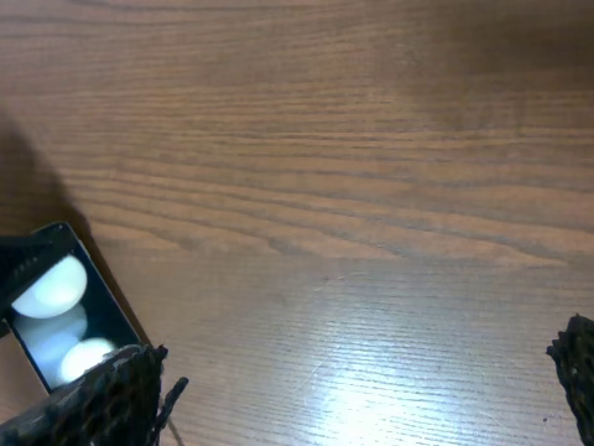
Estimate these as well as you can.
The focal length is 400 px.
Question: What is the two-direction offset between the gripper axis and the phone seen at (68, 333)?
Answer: left by 236 mm, then down by 157 mm

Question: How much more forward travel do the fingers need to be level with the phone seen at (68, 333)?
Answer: roughly 196 mm

